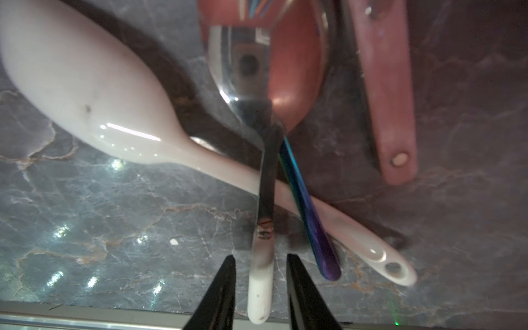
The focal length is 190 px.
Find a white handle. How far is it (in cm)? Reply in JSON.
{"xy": [261, 267], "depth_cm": 9.3}
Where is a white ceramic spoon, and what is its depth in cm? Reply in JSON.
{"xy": [77, 73], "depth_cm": 5.2}
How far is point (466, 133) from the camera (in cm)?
7.0
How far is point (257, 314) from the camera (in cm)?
11.3
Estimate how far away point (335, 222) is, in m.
0.085
